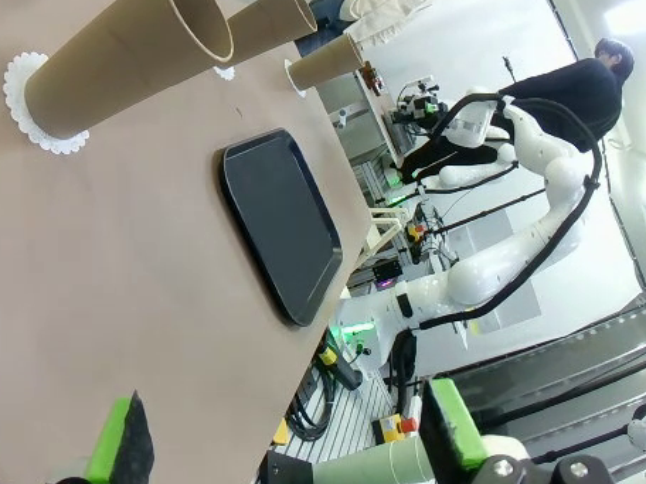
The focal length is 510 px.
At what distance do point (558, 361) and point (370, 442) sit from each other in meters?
3.554

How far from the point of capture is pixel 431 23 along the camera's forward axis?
124.60 inches

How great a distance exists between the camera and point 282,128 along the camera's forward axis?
923mm

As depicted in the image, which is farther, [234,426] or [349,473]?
[349,473]

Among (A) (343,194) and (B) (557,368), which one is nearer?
(A) (343,194)

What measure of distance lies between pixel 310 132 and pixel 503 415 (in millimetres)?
3045

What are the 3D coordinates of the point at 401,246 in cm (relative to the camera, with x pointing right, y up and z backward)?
(42.5, -2.8, -275.3)

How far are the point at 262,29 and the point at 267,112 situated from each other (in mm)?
196

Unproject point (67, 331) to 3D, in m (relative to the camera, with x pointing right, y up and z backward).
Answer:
(-0.181, -0.066, -0.331)

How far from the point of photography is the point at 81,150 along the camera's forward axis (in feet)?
1.325

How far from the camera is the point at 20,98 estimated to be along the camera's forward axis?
1.143ft

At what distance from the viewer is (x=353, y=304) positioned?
4.116 ft

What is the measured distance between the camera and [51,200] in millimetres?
355

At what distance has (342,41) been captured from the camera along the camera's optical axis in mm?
1034

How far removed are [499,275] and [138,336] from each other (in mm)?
881

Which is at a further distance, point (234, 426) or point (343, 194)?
point (343, 194)

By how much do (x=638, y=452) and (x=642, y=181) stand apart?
2.204 metres

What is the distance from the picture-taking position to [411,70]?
3.361 metres

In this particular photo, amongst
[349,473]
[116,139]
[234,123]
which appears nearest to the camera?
[116,139]

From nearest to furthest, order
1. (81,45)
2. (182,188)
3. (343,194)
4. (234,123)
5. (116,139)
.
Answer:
(81,45) < (116,139) < (182,188) < (234,123) < (343,194)

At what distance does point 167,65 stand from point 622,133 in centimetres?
447.5

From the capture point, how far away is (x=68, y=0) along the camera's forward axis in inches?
17.36

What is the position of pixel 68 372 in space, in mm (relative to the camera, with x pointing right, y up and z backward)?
(-175, -93, -318)
